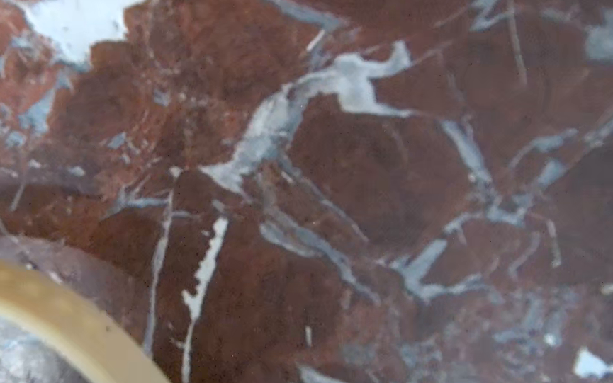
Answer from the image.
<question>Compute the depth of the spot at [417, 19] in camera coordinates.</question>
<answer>3.8 in</answer>
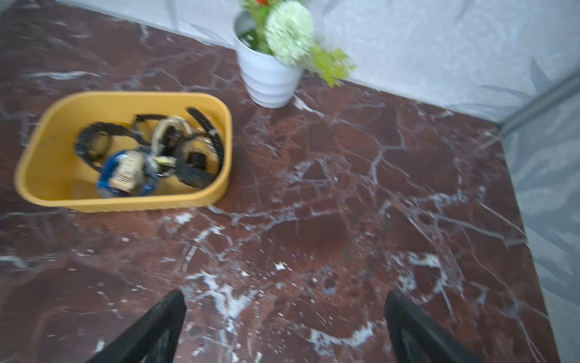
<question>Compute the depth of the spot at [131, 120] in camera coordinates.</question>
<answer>13.4 in</answer>
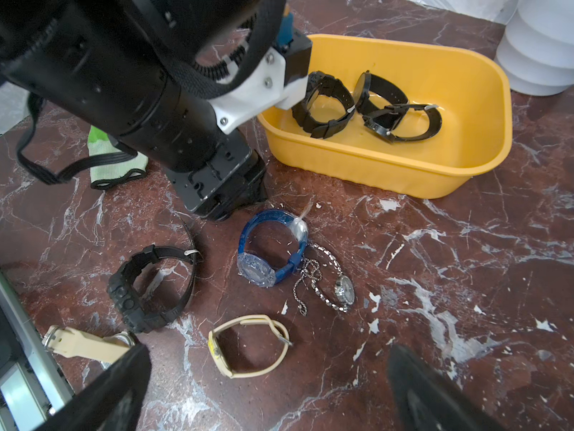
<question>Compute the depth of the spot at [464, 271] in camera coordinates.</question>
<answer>9.9 in</answer>
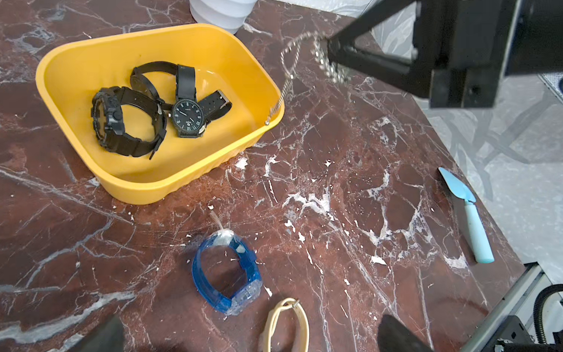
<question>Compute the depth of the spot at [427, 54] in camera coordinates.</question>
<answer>6.0 in</answer>
